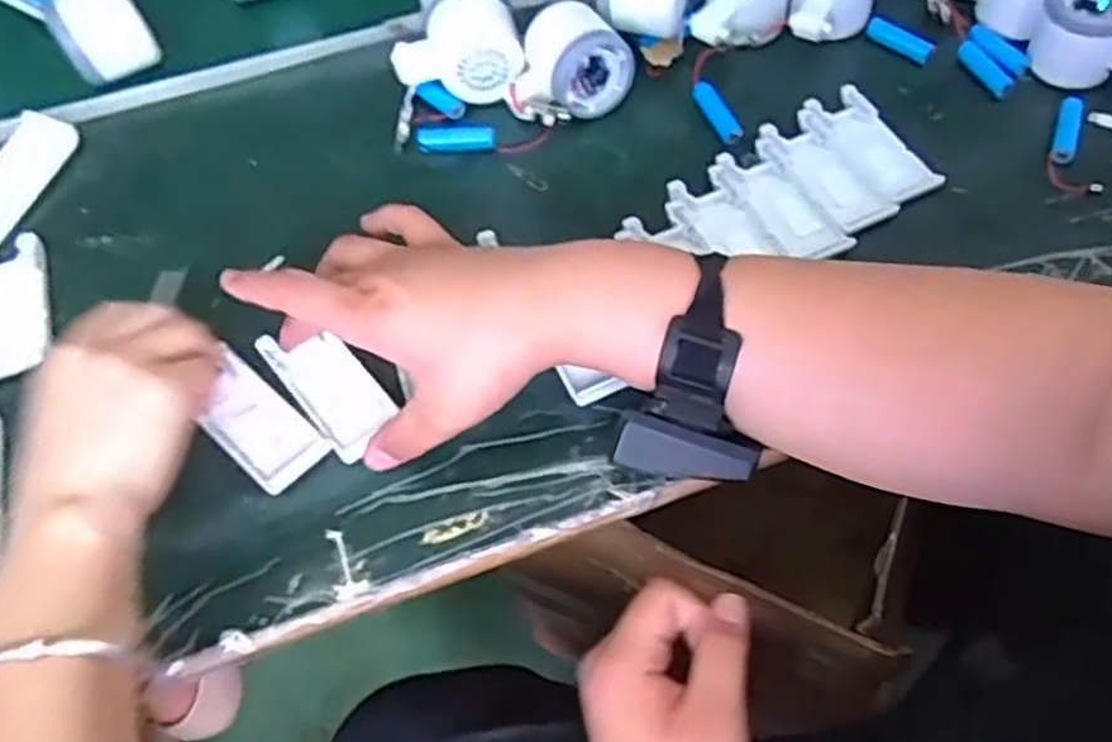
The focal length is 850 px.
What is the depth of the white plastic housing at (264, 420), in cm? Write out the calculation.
Endpoints: (223, 345), (330, 453)
Physical size ≈ 8.4 cm
Size in the image = √((330 - 223)² + (453 - 345)²) = 152 px
Distance = focal length · physical size / size in the image = 850 · 8.4 / 152 = 47.0 cm
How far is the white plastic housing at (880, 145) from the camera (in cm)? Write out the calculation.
Endpoints: (810, 99), (917, 199)
Physical size ≈ 9.5 cm
Size in the image = √((917 - 810)² + (199 - 99)²) = 146 px
Distance = focal length · physical size / size in the image = 850 · 9.5 / 146 = 55.3 cm
